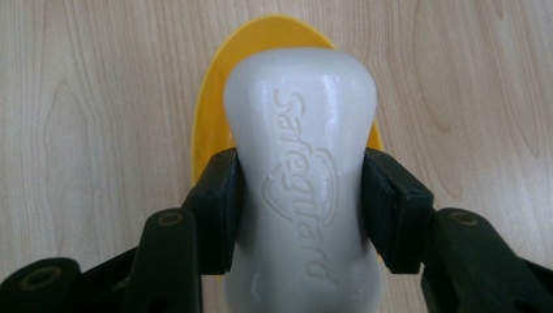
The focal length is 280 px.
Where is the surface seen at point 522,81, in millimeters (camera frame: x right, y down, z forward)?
(172, -53, 195)

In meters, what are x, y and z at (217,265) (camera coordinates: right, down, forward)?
(-0.015, 0.029, 0.075)

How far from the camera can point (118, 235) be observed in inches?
5.99

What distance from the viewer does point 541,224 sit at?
185 mm

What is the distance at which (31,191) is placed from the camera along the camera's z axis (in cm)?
15.0

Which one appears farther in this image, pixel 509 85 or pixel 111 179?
pixel 509 85

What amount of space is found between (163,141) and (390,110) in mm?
140

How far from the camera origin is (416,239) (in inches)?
2.86

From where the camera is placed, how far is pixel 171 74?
0.17 m

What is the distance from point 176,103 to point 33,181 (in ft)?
0.28

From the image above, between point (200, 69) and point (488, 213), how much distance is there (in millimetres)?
203

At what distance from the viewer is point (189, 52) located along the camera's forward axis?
0.17 m

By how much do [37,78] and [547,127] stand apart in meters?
0.32

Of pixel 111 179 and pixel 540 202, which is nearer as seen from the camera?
pixel 111 179

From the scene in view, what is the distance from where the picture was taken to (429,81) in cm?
18.7

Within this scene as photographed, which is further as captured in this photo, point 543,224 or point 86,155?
point 543,224

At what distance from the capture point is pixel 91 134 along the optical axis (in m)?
0.16

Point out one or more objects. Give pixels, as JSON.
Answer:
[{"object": "shallow yellow plastic dish", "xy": [215, 118]}]
